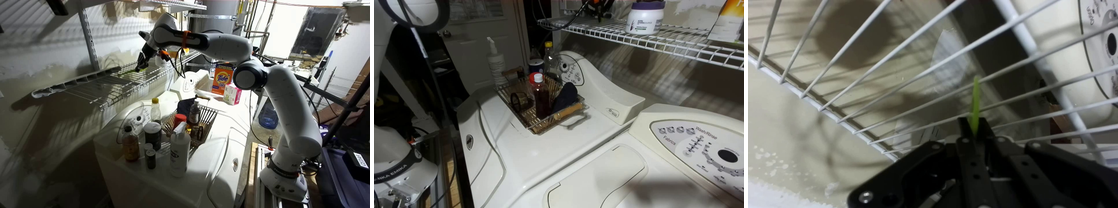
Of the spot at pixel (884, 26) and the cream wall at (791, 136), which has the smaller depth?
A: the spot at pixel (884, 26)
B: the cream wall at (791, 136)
B: the cream wall at (791, 136)
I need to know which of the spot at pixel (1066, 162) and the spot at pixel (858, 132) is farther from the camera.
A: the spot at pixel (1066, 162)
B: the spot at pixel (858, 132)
B: the spot at pixel (858, 132)
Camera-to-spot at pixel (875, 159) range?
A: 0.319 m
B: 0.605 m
A: 0.319 m
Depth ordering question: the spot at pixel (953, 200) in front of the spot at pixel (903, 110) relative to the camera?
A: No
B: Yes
B: Yes
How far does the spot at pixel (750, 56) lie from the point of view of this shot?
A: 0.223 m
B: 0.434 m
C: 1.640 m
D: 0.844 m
A: 0.223 m
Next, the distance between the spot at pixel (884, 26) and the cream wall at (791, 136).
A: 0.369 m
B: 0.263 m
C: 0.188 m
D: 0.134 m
B: 0.263 m
